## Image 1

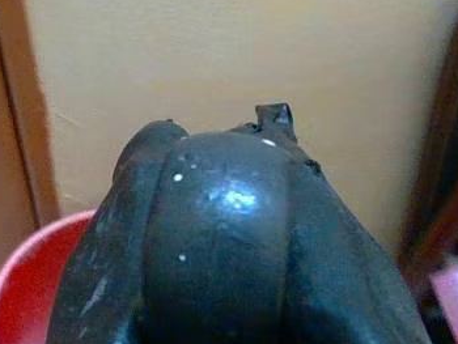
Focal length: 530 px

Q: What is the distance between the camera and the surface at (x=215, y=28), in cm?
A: 50.6 cm
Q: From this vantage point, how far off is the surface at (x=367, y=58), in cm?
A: 54.8 cm
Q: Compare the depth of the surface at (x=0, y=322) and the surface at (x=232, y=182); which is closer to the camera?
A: the surface at (x=232, y=182)
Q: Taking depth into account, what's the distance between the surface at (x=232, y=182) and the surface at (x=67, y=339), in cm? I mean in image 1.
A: 2.5 cm
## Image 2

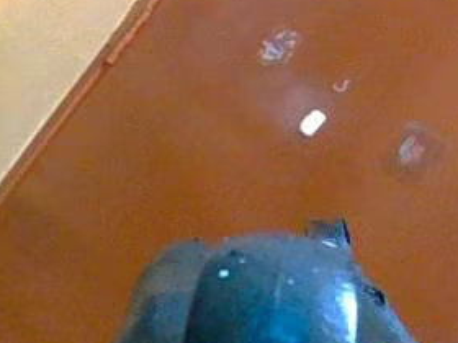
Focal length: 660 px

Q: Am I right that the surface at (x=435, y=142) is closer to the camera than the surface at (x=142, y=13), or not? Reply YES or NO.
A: YES
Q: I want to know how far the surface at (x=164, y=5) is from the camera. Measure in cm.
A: 99.0 cm
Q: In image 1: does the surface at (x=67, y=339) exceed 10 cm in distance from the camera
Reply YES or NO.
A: NO
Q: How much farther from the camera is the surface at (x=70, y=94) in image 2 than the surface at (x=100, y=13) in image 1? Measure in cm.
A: 58.4 cm
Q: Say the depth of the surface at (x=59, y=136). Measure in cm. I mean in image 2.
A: 103.8 cm
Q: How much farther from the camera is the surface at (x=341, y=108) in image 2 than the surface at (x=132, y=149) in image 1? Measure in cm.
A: 64.8 cm
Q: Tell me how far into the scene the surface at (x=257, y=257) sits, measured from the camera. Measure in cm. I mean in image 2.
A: 6.3 cm
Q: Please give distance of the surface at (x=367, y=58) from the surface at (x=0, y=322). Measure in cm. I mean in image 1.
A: 50.3 cm
